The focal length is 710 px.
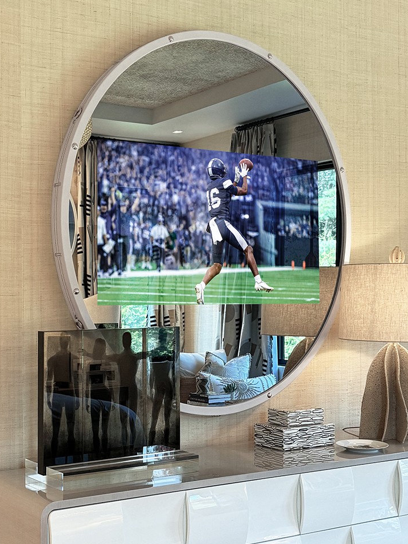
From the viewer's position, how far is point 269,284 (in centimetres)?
199

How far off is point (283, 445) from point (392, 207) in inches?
36.5

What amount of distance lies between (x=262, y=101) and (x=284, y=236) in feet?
1.24

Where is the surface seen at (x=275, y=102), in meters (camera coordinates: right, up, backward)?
(0.20, 0.47, -1.99)

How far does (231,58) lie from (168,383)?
90 centimetres

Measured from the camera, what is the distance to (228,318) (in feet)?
6.25

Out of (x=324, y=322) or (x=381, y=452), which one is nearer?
(x=381, y=452)

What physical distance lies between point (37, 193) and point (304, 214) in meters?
0.78

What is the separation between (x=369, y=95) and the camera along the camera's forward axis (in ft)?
7.38

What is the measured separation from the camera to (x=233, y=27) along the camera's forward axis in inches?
78.3

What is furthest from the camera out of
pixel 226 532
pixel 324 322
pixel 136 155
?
pixel 324 322

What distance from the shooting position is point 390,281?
1.93 m

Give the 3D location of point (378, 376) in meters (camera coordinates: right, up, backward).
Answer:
(0.49, -0.29, -1.97)

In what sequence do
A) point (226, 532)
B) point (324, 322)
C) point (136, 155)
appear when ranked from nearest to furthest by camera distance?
point (226, 532) < point (136, 155) < point (324, 322)

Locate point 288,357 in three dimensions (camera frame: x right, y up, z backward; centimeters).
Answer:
(24, -24, -201)

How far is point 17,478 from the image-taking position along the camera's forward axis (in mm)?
1530

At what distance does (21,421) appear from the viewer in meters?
1.66

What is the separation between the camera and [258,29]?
6.65 feet

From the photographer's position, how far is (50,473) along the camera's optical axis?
1.42m

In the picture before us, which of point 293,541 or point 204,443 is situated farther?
point 204,443

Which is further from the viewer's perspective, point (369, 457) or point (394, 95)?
point (394, 95)

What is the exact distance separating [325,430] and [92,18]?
1.19 m

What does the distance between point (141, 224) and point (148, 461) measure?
577 mm
